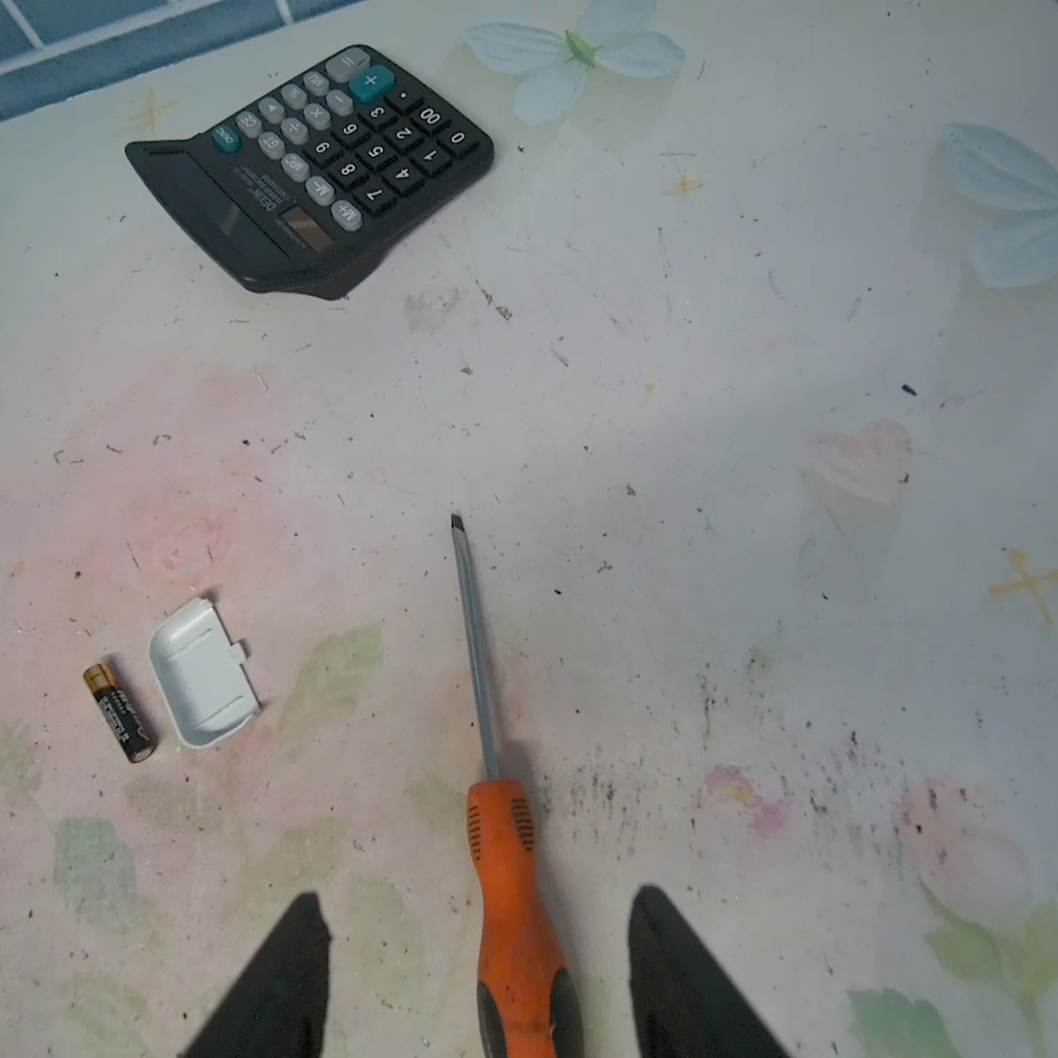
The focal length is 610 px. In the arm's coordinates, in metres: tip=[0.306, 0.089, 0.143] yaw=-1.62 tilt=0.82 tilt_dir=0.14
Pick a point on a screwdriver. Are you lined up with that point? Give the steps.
Screwdriver: pixel (530, 1016)
Spot straight below the gripper: (534, 859)
Offset right in the image ≈ -0.002 m
Offset up in the image ≈ -0.038 m
Image right, in the arm's axes = (cos(yaw), sin(yaw)) = (cos(-1.62), sin(-1.62)) = (-0.049, -0.999)
Image up, in the arm's axes = (-sin(yaw), cos(yaw)) = (0.999, -0.049)
Move = offset right × image right + offset up × image up = -0.002 × (-0.049, -0.999) + (-0.038) × (0.999, -0.049) = (-0.038, 0.004) m
Target = tip + move = (0.306, 0.089) + (-0.038, 0.004) = (0.268, 0.093) m
Length of the move = √((-0.038)² + 0.004²) = 0.038 m
Lined up (within 0.02 m)? 0.038 ≥ 0.02, so no
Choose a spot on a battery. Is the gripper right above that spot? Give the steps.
Battery: pixel (136, 736)
Spot straight below the gripper: (534, 859)
Offset right in the image ≈ -0.159 m
Offset up in the image ≈ 0.041 m
Image right, in the arm's axes = (cos(yaw), sin(yaw)) = (cos(-1.62), sin(-1.62)) = (-0.049, -0.999)
Image up, in the arm's axes = (-sin(yaw), cos(yaw)) = (0.999, -0.049)
Move = offset right × image right + offset up × image up = -0.159 × (-0.049, -0.999) + 0.041 × (0.999, -0.049) = (0.049, 0.157) m
Target = tip + move = (0.306, 0.089) + (0.049, 0.157) = (0.355, 0.246) m
Length of the move = √(0.049² + 0.157²) = 0.164 m
Lined up (within 0.02 m)? 0.164 ≥ 0.02, so no
